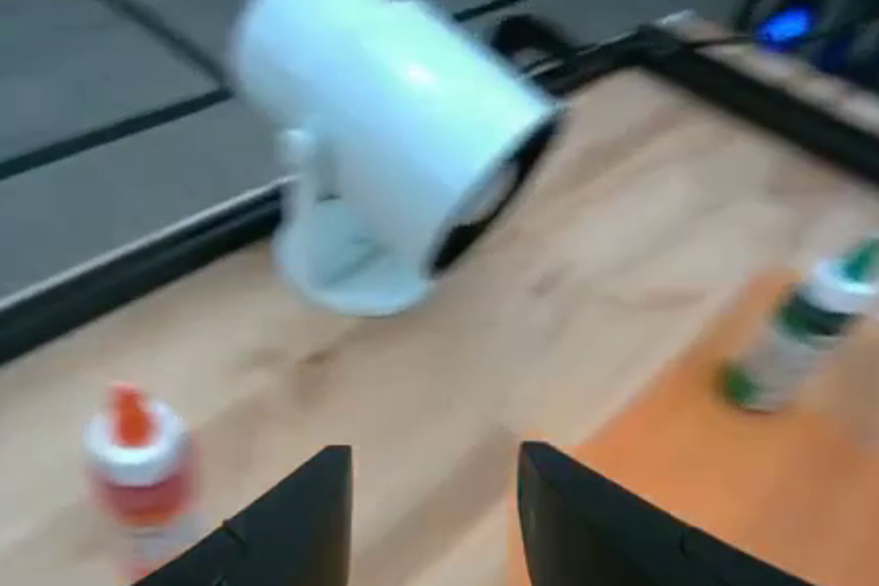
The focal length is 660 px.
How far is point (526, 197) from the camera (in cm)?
52.2
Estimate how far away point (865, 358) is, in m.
0.452
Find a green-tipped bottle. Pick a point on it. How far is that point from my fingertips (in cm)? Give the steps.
Where the fingertips would meet: at (442, 477), depth ≈ 11.0 cm
Green-tipped bottle: at (837, 293), depth ≈ 33.3 cm
Ahead = object depth − fingertip depth = 33.3 − 11.0 = 22.3 cm
Right of the fingertips ≈ 22.2 cm
Down from the fingertips ≈ -5.4 cm
Straight-line distance = √(ahead² + right² + down²) = √(22.3² + 22.2² + (-5.4)²) = 31.9 cm
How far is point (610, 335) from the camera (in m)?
0.434
